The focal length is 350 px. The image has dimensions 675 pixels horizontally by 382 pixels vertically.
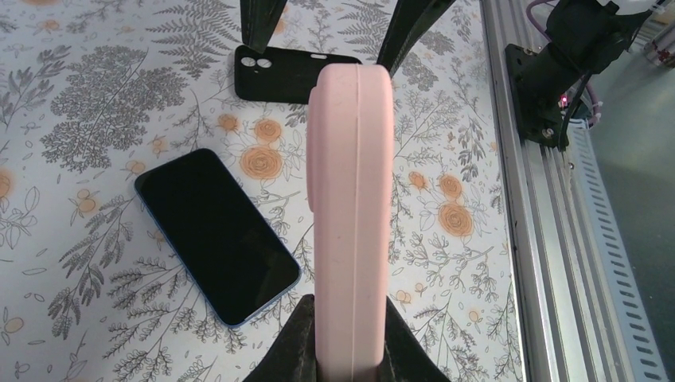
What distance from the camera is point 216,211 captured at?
283mm

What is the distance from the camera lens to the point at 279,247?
11.10 inches

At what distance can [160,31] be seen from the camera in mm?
380

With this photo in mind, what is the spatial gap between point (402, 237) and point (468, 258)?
70 mm

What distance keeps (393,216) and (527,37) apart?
0.476 meters

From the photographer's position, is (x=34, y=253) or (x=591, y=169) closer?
(x=34, y=253)

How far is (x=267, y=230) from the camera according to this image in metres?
0.286

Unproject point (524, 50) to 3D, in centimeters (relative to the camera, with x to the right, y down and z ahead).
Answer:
(29.8, -22.4, 54.9)

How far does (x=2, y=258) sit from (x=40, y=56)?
0.201m

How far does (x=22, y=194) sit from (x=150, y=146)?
9.5 centimetres

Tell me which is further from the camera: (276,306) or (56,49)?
(56,49)

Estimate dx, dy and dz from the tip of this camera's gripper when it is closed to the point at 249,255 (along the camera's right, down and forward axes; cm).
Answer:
(-7.2, 1.7, 17.7)

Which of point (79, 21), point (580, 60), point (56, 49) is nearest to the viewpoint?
point (56, 49)

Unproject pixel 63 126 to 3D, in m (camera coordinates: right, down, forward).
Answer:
(-0.237, -0.054, 0.294)

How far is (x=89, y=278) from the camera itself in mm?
241

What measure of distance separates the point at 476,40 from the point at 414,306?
0.455 metres

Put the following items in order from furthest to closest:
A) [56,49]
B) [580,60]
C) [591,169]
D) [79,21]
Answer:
[591,169], [580,60], [79,21], [56,49]

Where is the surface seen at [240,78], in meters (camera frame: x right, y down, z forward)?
(-0.106, -0.120, 0.370)

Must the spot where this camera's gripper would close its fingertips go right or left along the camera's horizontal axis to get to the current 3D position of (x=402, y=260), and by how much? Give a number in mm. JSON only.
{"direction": "right", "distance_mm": 56}

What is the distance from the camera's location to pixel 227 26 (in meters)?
0.412

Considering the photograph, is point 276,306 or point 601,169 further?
point 601,169

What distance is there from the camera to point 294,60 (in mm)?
407

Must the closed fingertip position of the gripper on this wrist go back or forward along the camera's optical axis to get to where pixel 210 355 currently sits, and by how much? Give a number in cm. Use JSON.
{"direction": "forward", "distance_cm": 14.2}

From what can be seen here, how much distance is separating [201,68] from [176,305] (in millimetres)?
247

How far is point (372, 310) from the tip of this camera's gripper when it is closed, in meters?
0.036

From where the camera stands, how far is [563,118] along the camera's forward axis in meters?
0.467

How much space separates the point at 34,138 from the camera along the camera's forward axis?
282mm
